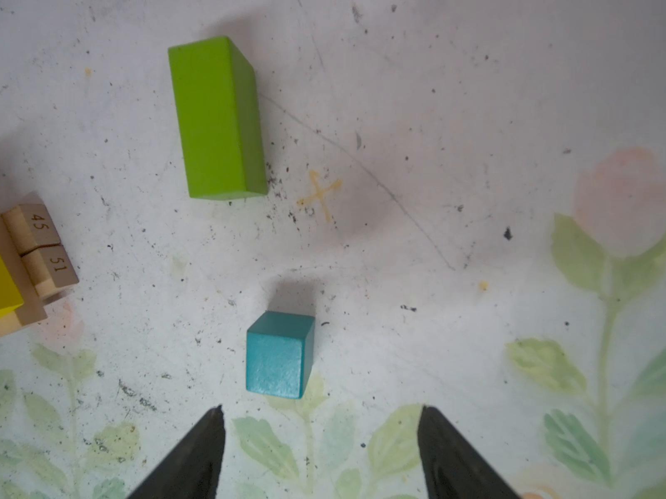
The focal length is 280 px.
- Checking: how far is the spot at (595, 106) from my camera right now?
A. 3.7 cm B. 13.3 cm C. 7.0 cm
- B
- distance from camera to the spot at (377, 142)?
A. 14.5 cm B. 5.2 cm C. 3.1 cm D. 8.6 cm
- A
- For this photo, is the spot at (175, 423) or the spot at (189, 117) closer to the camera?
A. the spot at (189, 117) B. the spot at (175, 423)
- A
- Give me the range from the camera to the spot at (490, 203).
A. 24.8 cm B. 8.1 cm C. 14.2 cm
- C
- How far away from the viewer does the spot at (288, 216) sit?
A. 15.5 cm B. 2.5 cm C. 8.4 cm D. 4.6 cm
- A
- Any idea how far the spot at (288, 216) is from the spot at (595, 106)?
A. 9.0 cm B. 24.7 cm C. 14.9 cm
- C
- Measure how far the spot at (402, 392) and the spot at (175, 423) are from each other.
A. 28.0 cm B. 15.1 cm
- B
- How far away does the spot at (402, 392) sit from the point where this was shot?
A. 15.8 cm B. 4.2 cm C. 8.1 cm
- A
